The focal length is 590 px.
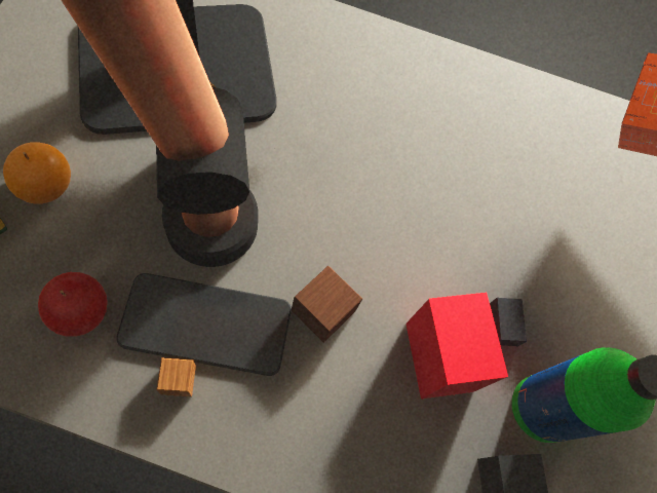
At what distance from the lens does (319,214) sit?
645 mm

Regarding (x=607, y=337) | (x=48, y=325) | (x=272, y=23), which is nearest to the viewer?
(x=48, y=325)

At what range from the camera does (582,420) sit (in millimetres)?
482

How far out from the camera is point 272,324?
583 millimetres

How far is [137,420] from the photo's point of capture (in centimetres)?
54.1

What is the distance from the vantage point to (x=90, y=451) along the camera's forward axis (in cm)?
114.5

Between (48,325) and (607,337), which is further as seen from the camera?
(607,337)

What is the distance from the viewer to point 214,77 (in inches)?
26.93

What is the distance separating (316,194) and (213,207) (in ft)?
0.587

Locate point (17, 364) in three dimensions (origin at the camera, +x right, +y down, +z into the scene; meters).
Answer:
(-0.292, 0.110, 0.547)

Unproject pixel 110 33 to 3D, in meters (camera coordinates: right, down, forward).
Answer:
(-0.118, -0.115, 0.316)

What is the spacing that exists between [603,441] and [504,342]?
133mm

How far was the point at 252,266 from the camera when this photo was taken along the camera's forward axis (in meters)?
0.612

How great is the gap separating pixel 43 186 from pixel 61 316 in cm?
13.8

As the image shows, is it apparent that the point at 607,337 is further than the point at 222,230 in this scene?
Yes

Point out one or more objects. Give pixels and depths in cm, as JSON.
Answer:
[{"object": "block", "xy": [325, 303], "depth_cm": 55.8}]

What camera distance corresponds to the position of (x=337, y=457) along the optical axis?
551mm

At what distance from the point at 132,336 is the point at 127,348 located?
0.040 feet
